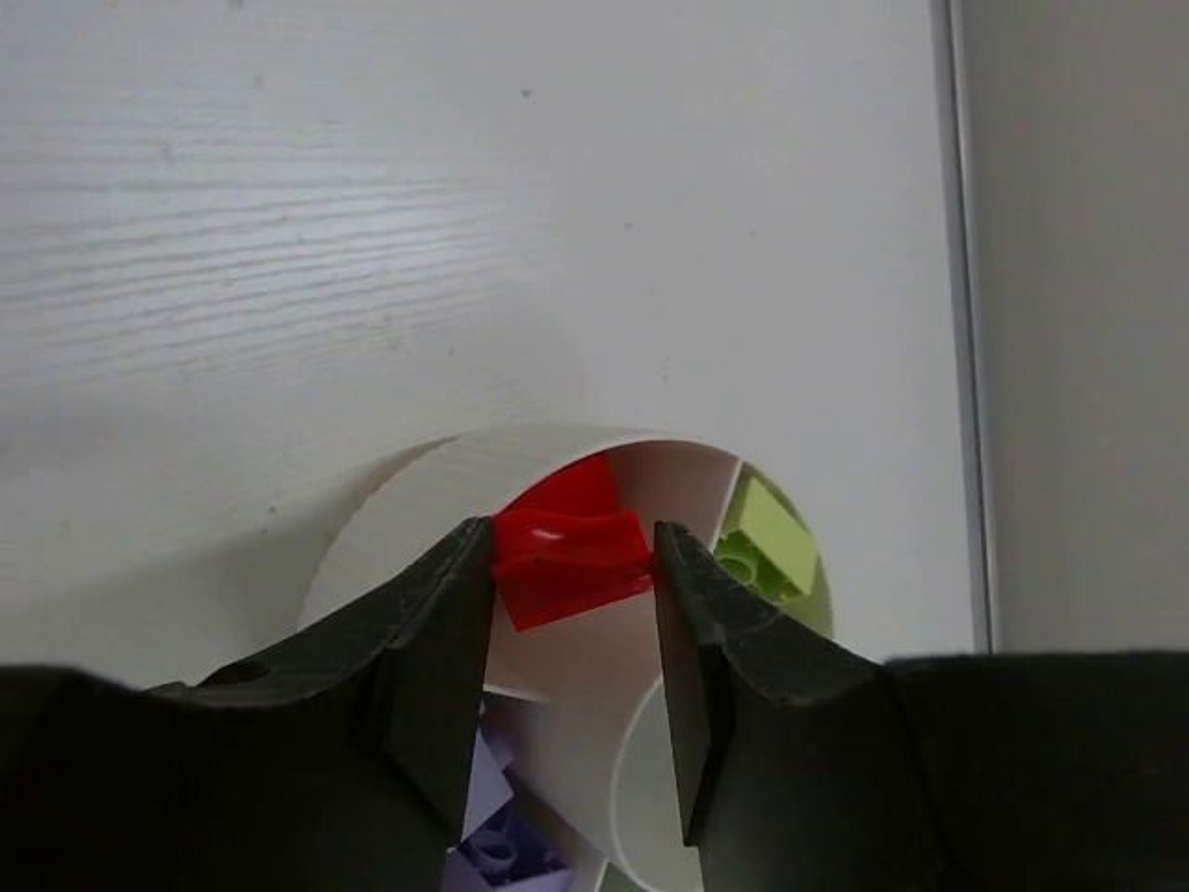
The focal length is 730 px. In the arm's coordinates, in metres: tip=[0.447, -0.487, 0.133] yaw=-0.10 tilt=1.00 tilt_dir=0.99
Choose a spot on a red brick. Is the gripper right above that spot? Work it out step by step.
Red brick: at (558, 580)
Where the gripper would land: (571, 535)
Gap right in the image ≈ -0.006 m
Gap up in the image ≈ -0.008 m
Image right, in the arm's axes = (cos(yaw), sin(yaw)) = (cos(-0.10), sin(-0.10)) = (0.995, -0.100)
Image up, in the arm's axes = (-sin(yaw), cos(yaw)) = (0.100, 0.995)
Move = gap right × image right + gap up × image up = -0.006 × (0.995, -0.100) + (-0.008) × (0.100, 0.995) = (-0.007, -0.007) m
New position = tip + move = (0.447, -0.487) + (-0.007, -0.007) = (0.440, -0.494) m
Length of the move = √((-0.007)² + (-0.007)²) = 0.010 m
Lined up (within 0.02 m)? 0.010 < 0.02, so yes
